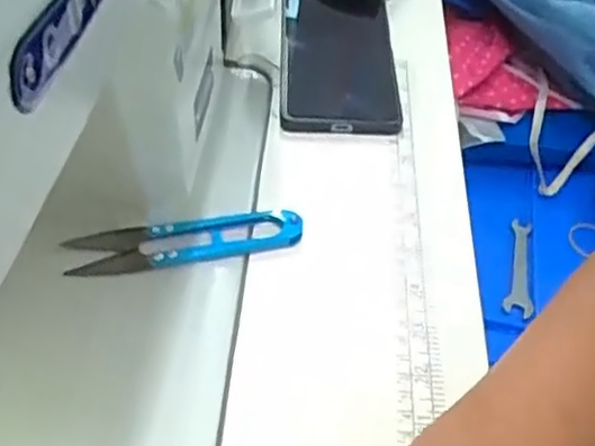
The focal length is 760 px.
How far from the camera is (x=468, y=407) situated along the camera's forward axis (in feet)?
0.959

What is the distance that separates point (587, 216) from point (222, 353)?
2.091ft

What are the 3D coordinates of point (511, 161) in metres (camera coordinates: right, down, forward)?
(0.248, -0.072, 0.860)

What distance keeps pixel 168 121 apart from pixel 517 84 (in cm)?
60.7

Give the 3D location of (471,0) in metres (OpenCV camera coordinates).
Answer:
(0.216, -0.277, 0.925)

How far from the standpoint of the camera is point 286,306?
48.5cm

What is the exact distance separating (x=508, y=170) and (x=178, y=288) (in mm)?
578

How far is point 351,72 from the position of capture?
592 mm

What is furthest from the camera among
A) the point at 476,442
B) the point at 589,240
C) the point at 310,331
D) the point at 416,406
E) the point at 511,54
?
the point at 511,54

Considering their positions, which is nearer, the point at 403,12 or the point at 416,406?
the point at 416,406

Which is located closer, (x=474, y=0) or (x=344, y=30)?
(x=344, y=30)

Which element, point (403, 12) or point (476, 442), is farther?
point (403, 12)

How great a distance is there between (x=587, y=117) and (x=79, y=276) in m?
0.703

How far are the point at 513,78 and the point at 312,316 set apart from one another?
540 mm

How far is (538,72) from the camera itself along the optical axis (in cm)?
88.4

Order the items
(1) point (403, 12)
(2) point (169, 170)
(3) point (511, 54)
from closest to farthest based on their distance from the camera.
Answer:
(2) point (169, 170)
(1) point (403, 12)
(3) point (511, 54)

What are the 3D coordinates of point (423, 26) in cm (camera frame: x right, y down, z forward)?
(9.2, -14.4, 54.7)

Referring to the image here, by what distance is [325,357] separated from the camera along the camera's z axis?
0.483 metres

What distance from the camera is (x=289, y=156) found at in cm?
47.4

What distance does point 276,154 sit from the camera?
0.475 m

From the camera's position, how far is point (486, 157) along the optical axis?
852 mm

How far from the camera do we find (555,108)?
35.25 inches

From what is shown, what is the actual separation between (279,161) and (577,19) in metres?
0.498
